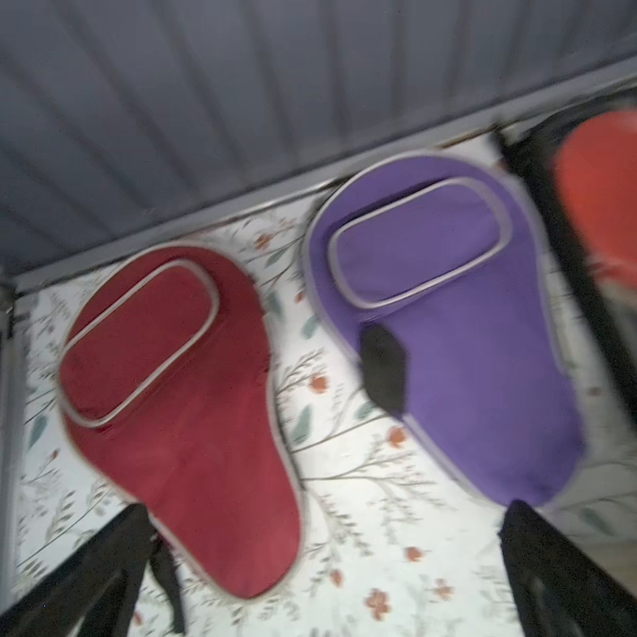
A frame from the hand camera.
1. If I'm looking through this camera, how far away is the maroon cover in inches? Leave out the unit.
10.9
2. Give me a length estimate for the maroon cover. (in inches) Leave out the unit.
9.9
